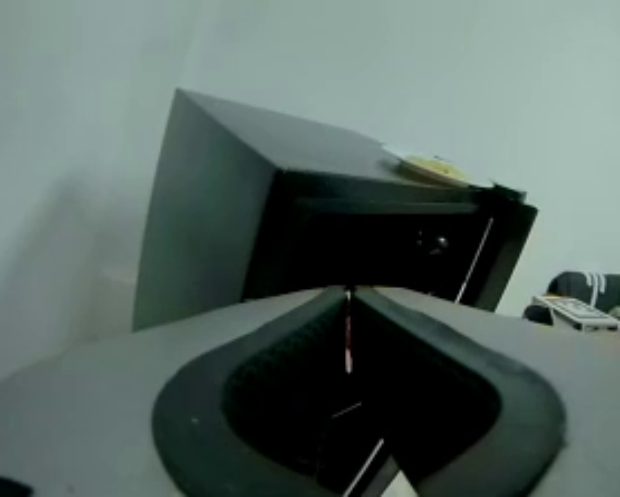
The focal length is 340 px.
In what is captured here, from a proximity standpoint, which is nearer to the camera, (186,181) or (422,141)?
(186,181)

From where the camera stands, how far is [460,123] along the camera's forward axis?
38.62 inches

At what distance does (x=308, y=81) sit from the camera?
86.0cm

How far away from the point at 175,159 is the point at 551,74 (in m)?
1.279

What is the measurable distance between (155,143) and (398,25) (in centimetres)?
79.1

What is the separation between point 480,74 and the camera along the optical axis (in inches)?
35.65

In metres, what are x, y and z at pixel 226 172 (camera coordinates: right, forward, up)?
(-0.075, 0.293, 0.064)

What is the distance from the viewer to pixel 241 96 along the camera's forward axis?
2.817 ft

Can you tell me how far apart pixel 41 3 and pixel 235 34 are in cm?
48.7

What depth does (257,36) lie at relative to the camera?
781mm

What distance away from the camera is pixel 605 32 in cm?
86.4

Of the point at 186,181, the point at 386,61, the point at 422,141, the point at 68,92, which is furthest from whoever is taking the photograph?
the point at 422,141

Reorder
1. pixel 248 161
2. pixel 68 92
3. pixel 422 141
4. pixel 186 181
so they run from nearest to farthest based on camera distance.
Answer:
pixel 248 161, pixel 186 181, pixel 68 92, pixel 422 141

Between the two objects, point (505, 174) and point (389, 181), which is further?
point (505, 174)

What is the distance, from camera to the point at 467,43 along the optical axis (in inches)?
33.48

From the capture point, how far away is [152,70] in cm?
77.9

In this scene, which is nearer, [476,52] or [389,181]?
[389,181]

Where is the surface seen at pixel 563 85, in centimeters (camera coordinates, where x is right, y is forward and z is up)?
(96.3, 95.8, 54.5)

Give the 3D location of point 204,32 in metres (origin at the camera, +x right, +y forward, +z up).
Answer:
(-0.303, 0.756, 0.554)

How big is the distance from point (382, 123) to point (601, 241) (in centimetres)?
133.7

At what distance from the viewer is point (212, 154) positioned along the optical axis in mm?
320

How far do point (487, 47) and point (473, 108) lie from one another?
0.693 feet

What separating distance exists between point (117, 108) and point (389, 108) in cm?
79.3
